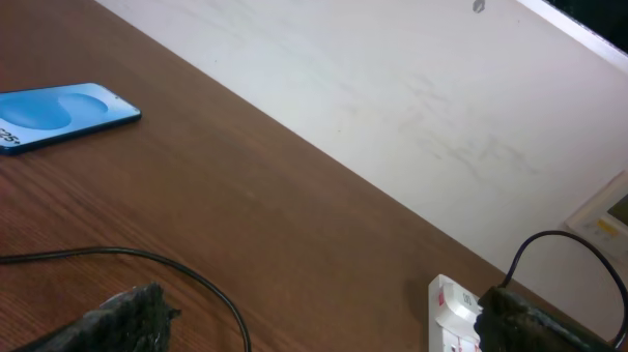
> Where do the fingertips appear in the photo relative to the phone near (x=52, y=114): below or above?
below
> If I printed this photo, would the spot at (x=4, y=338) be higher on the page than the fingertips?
no
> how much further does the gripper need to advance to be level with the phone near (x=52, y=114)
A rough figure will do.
approximately 26 cm
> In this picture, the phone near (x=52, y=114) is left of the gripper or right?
left
